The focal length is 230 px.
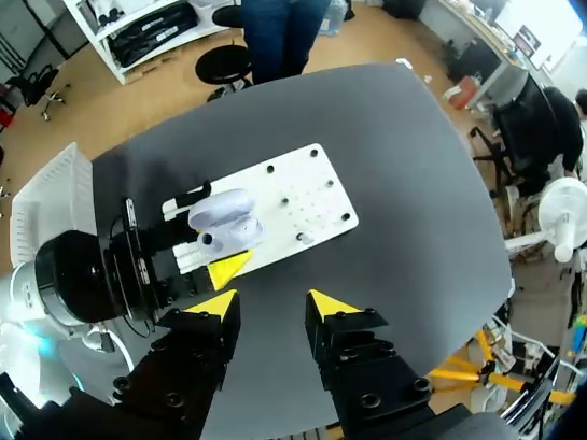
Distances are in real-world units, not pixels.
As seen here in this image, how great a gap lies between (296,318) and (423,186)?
1.102 ft

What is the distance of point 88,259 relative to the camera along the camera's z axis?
0.372 ft

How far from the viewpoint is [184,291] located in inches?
6.07

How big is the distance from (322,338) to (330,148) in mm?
359

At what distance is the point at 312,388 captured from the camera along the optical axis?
307mm

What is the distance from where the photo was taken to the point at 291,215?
0.358 metres

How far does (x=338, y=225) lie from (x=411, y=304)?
0.199 m

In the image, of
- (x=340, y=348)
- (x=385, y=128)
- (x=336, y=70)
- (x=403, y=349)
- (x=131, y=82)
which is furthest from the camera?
(x=131, y=82)

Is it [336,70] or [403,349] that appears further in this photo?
[336,70]

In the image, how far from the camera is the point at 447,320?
0.341m

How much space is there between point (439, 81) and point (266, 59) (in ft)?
5.685

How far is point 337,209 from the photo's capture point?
0.364m

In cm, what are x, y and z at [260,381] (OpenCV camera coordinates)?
(-5.1, 26.9, 30.6)

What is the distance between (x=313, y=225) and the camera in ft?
1.171

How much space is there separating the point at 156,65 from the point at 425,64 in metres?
2.424

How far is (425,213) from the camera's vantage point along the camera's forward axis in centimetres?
38.1

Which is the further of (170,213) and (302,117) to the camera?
(302,117)

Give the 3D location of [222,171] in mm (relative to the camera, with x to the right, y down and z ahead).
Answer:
(-122, -83, 374)

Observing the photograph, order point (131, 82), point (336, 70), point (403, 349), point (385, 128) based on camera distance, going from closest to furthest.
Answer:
point (403, 349) → point (385, 128) → point (336, 70) → point (131, 82)

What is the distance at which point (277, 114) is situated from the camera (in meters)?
0.404

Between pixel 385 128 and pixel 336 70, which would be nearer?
pixel 385 128

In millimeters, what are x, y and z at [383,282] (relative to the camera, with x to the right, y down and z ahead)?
(152, 105, 351)

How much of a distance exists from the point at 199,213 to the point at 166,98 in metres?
1.639
